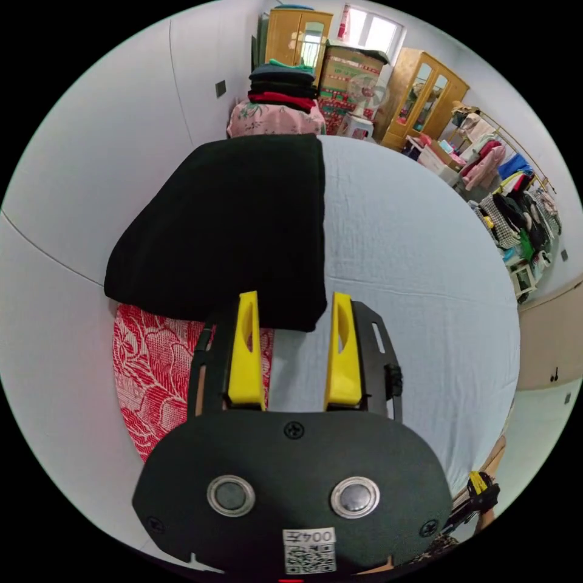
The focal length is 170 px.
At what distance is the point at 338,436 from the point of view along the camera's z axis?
0.143ft

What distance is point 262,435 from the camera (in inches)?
1.73

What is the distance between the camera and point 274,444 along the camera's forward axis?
41mm

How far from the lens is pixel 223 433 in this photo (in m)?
0.04
